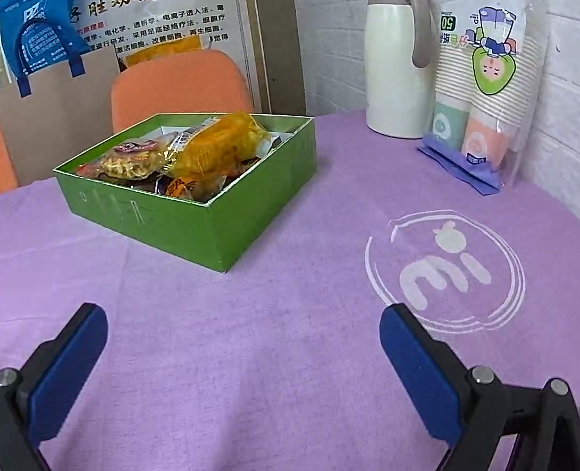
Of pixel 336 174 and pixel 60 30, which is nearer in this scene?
pixel 336 174

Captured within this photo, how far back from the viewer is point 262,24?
95.8cm

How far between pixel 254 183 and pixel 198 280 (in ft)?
0.318

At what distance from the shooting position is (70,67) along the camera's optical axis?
26.06 inches

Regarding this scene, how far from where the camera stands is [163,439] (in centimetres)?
15.7

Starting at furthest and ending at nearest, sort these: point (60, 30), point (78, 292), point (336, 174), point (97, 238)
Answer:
point (60, 30) > point (336, 174) > point (97, 238) > point (78, 292)

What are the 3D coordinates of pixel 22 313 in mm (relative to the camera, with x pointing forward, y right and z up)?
(230, -252, -82)

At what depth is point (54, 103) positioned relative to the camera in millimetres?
686

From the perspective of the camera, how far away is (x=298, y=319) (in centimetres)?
23.2

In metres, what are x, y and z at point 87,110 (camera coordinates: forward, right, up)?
(0.737, -0.557, 0.348)

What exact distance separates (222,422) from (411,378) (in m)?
0.130

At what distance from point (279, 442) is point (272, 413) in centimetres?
2.0

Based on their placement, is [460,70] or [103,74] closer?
[460,70]

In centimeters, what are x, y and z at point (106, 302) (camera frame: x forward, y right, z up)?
(24.7, -15.7, -6.1)

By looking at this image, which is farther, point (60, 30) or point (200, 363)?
point (60, 30)

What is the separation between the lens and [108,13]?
77.6cm

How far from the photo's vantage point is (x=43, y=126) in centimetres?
70.0

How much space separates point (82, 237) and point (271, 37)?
3.224ft

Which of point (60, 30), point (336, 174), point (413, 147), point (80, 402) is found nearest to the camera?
point (80, 402)

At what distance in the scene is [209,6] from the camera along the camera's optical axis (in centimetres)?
87.0

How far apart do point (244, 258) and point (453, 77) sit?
340 millimetres

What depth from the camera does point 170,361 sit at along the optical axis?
204mm

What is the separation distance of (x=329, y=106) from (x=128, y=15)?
2.437ft
